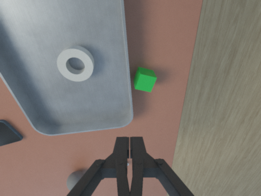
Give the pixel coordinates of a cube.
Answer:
(144,79)

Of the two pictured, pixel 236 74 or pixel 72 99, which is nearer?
pixel 72 99

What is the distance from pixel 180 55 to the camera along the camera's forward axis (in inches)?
11.78

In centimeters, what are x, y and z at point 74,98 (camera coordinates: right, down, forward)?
(-12.1, 0.0, 32.9)

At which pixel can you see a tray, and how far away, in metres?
(40, 76), 0.294 metres

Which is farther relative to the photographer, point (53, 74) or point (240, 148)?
point (240, 148)

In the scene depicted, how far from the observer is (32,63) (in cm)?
28.0

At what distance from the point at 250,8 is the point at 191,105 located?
759mm

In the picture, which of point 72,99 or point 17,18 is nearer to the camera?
point 17,18

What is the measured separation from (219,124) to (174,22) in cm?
154.8

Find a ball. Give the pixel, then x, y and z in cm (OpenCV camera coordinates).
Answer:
(74, 179), at (-16.6, 23.9, 45.0)

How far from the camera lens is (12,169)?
1.496 feet

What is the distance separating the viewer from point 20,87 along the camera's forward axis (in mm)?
298

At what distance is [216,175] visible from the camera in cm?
211.1

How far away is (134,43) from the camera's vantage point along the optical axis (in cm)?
27.7

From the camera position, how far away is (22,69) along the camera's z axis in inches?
11.17

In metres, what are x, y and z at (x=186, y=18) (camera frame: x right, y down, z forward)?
(0.096, -0.135, 0.262)

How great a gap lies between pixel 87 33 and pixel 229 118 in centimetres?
162.5

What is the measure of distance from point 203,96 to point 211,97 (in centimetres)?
7.9

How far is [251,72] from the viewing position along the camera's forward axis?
1199mm
